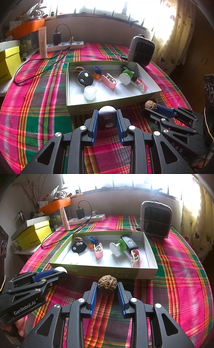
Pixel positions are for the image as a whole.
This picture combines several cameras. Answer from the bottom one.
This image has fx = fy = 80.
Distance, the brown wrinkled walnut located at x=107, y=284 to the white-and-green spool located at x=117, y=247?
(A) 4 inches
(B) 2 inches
(A)
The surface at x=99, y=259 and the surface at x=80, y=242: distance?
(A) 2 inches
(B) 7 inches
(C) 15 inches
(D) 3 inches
(D)
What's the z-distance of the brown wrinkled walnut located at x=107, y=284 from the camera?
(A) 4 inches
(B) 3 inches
(A)
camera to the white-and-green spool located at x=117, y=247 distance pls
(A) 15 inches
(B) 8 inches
(B)
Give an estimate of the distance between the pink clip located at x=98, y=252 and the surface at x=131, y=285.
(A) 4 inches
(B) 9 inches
(A)
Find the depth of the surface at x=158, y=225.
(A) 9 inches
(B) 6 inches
(A)
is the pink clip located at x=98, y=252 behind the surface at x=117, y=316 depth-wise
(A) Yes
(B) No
(A)
